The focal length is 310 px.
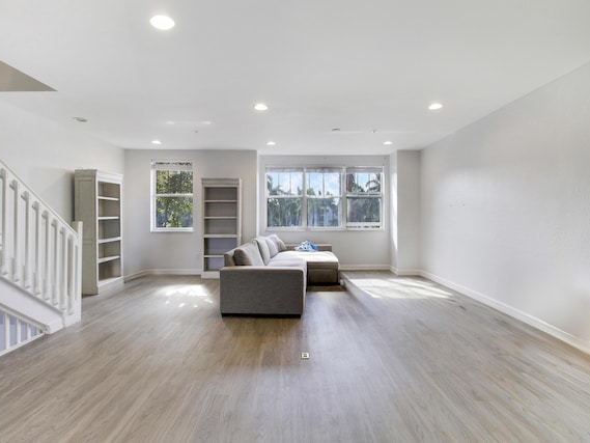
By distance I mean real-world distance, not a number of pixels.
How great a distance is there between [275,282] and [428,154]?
13.5 feet

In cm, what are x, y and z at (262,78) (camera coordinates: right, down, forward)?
(-31, -137, 299)

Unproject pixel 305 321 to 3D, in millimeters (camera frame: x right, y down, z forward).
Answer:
(119, 1165, 3663)

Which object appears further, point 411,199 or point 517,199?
point 411,199

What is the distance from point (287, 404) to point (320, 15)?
101 inches

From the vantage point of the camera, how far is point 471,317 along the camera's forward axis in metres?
3.74

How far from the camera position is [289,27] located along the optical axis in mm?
2198

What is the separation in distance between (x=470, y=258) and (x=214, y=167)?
16.0 ft

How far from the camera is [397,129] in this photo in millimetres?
4794

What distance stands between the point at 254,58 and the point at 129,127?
9.67ft

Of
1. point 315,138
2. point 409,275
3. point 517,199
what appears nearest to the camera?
point 517,199

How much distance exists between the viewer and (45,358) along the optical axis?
2.67 m

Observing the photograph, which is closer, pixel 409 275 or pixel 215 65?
pixel 215 65

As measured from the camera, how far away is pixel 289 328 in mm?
3428

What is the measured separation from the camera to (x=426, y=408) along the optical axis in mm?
2024

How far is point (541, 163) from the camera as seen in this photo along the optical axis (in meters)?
3.33

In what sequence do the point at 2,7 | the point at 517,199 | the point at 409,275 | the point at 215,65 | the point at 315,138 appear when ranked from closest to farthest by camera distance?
1. the point at 2,7
2. the point at 215,65
3. the point at 517,199
4. the point at 315,138
5. the point at 409,275

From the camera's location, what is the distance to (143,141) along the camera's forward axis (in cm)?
558

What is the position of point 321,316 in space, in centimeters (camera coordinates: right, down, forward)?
(33, 116, 381)

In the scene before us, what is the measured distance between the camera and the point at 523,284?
3608 millimetres

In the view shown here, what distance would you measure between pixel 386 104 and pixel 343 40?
1.51 m

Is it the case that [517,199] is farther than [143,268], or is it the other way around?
[143,268]

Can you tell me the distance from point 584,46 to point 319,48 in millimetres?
2084
